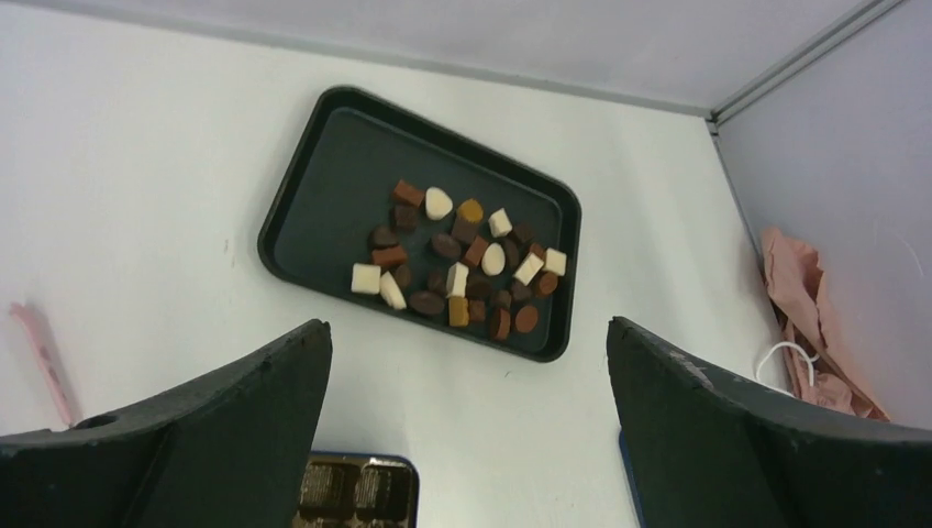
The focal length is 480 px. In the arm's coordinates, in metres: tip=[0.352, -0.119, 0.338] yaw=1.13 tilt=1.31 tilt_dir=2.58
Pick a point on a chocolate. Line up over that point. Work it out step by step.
Chocolate: at (444, 244)
Where the gripper would land: (321, 418)
Error right in the picture ≈ 0.107 m
Error up in the picture ≈ 0.181 m
Picture right, in the arm's axes = (cos(yaw), sin(yaw)) = (cos(1.13), sin(1.13)) = (0.427, 0.904)
Picture up, in the arm's axes = (-sin(yaw), cos(yaw)) = (-0.904, 0.427)
Move = error right · picture right + error up · picture up = 0.107 · (0.427, 0.904) + 0.181 · (-0.904, 0.427) = (-0.118, 0.174) m
New position = tip + move = (0.352, -0.119) + (-0.118, 0.174) = (0.234, 0.055) m
Distance to move = √((-0.118)² + 0.174²) = 0.210 m
Already lined up (within 0.02 m)? 0.210 ≥ 0.02, so no
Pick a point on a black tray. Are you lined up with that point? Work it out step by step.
Black tray: at (370, 145)
Where the gripper would land: (321, 418)
Error right in the picture ≈ 0.021 m
Error up in the picture ≈ 0.295 m
Picture right, in the arm's axes = (cos(yaw), sin(yaw)) = (cos(1.13), sin(1.13)) = (0.427, 0.904)
Picture up, in the arm's axes = (-sin(yaw), cos(yaw)) = (-0.904, 0.427)
Move = error right · picture right + error up · picture up = 0.021 · (0.427, 0.904) + 0.295 · (-0.904, 0.427) = (-0.258, 0.145) m
New position = tip + move = (0.352, -0.119) + (-0.258, 0.145) = (0.094, 0.026) m
Distance to move = √((-0.258)² + 0.145²) = 0.296 m
Lined up (within 0.02 m)? 0.296 ≥ 0.02, so no
